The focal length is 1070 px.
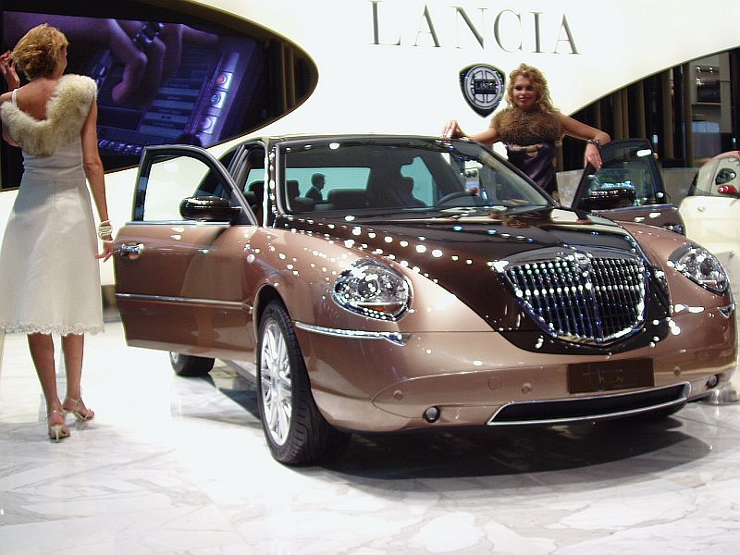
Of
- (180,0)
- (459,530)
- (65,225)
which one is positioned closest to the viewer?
(459,530)

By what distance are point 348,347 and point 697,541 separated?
1213 millimetres

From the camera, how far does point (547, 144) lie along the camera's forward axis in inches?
231

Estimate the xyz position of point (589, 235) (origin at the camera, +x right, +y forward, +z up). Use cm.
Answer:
(79, 382, 15)

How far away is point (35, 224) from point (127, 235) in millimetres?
617

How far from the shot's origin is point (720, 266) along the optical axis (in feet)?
13.1

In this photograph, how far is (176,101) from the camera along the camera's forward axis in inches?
370

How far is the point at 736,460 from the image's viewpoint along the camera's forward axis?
3.82m

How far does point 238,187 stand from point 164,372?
2.03 metres

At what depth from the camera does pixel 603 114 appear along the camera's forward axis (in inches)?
440

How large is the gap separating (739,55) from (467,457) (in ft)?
31.0

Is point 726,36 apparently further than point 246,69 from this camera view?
Yes

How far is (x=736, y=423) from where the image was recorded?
444 centimetres

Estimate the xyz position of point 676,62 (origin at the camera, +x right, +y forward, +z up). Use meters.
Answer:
(3.31, 11.51, 2.32)

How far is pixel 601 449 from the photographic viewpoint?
404cm

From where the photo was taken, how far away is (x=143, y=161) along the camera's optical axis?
5.39 m

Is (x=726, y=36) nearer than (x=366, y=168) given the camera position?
No

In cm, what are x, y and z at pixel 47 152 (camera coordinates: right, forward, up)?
(-138, 458, 54)

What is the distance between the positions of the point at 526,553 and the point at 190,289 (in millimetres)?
2314

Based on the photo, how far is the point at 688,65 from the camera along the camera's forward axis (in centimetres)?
1166

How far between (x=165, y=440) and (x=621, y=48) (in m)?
8.16

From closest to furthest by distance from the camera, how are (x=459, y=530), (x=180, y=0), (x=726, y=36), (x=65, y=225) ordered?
(x=459, y=530) → (x=65, y=225) → (x=180, y=0) → (x=726, y=36)
